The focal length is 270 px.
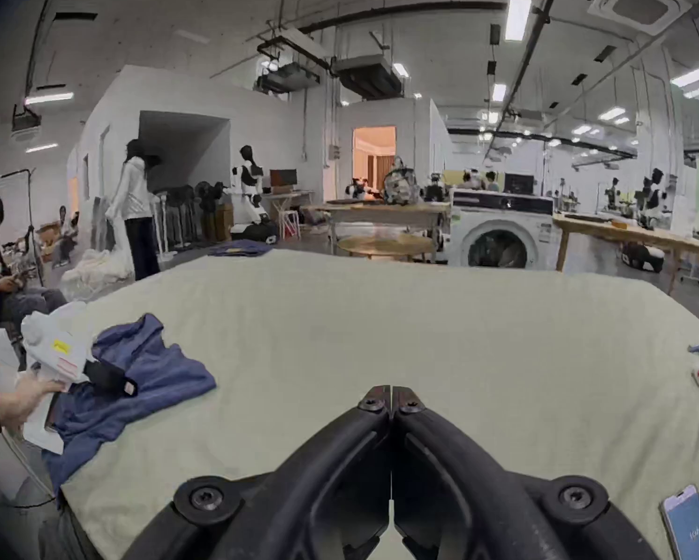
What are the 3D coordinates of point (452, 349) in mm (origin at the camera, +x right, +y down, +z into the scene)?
(198, 138, 480)

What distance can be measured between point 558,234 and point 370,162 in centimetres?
596.0

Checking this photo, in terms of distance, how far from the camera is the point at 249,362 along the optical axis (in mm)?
473

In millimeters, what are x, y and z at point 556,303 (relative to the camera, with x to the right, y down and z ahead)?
(582, 72, 598)

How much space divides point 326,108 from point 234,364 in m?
6.762

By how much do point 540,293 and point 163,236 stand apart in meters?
4.969

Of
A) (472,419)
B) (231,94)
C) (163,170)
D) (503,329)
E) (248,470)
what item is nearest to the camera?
(248,470)

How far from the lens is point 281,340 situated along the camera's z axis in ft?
1.797

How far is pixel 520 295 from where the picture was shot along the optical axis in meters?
0.674

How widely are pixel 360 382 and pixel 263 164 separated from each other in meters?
5.928

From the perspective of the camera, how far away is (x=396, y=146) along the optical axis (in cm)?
590.6

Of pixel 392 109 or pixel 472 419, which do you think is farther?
pixel 392 109

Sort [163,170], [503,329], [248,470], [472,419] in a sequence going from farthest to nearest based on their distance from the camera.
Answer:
[163,170] → [503,329] → [472,419] → [248,470]

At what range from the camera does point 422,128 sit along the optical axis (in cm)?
552.8

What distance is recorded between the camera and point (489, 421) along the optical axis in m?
0.306

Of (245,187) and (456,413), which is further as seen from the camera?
(245,187)

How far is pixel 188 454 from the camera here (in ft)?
0.908

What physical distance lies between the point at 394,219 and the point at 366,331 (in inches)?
49.26

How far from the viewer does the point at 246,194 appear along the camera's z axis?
3810 millimetres

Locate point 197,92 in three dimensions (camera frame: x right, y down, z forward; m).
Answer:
(-2.889, -3.267, 3.552)

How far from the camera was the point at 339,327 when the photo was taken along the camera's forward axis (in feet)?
1.935

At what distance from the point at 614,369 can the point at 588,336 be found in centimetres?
13.0

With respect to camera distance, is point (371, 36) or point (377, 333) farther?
point (371, 36)
